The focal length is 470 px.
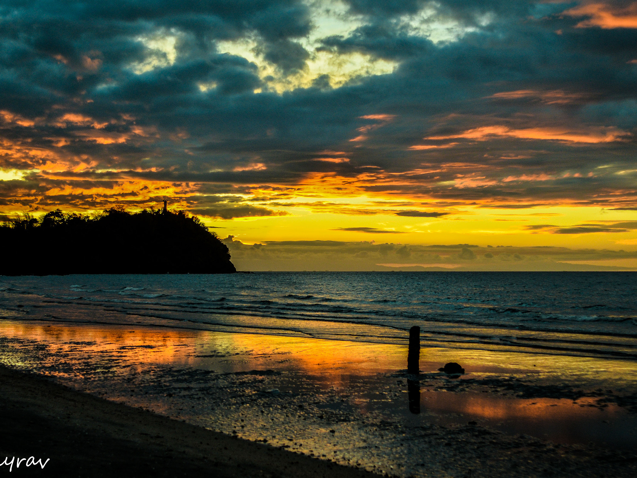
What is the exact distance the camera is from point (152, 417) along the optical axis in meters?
8.49

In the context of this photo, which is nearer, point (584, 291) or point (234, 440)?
point (234, 440)

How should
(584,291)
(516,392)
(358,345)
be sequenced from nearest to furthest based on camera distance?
(516,392), (358,345), (584,291)

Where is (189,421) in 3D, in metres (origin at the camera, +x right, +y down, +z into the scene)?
(-2.37, 3.35, 8.62)

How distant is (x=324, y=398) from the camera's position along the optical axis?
10.8m

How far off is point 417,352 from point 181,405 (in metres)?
7.18

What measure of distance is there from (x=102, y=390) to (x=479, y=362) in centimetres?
1185

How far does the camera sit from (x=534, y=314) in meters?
37.6

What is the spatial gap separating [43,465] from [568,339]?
79.4 feet

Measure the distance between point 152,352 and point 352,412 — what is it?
31.0 ft

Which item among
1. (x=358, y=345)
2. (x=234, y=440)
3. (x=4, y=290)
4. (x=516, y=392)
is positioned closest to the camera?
(x=234, y=440)

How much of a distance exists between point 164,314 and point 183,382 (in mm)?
22508

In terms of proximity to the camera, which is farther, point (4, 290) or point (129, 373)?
point (4, 290)

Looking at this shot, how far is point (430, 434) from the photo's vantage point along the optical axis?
849 cm

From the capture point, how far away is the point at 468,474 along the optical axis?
22.5ft

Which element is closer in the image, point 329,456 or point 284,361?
point 329,456

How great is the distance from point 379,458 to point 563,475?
268cm

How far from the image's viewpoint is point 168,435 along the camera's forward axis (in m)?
7.29

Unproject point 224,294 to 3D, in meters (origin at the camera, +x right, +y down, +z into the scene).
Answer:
(-12.14, 7.20, 60.51)

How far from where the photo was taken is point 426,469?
691 centimetres

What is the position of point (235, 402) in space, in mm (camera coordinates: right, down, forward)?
(-1795, 3518, 10118)

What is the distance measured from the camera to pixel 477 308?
42.3 metres

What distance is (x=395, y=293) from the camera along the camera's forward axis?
70.1 m
